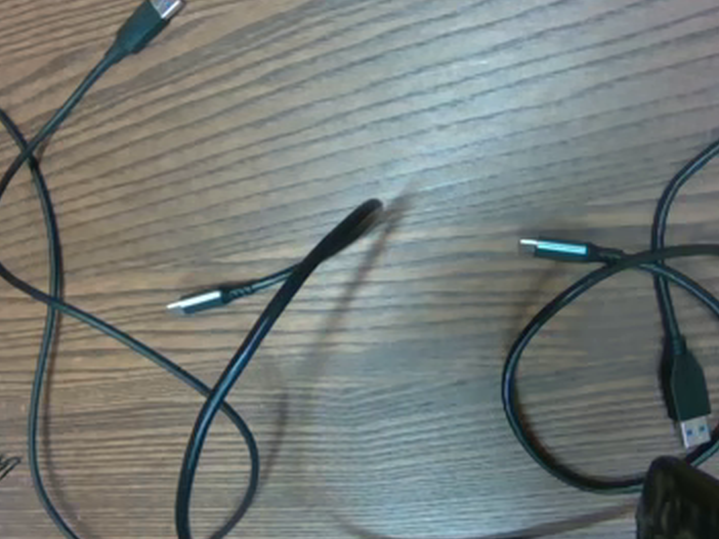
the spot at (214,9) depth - 318 mm
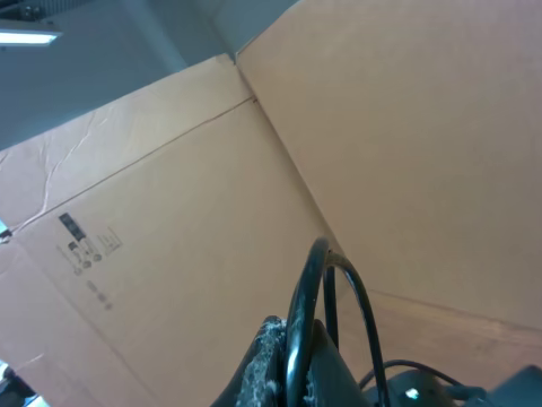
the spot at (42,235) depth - 807 mm
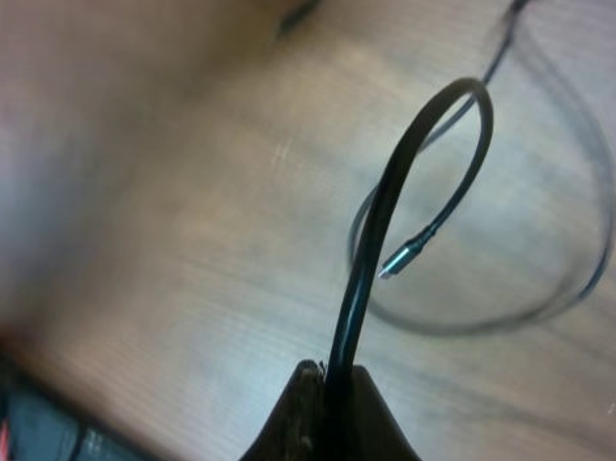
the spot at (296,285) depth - 323 mm
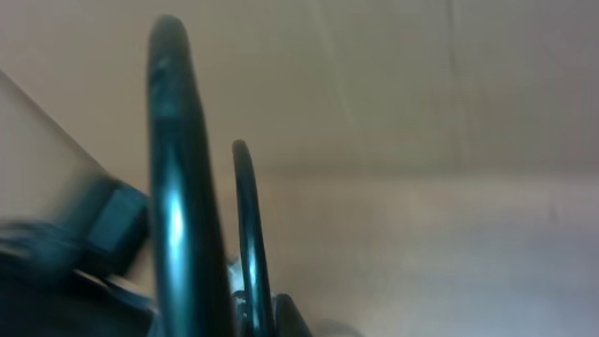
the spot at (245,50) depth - 497 mm
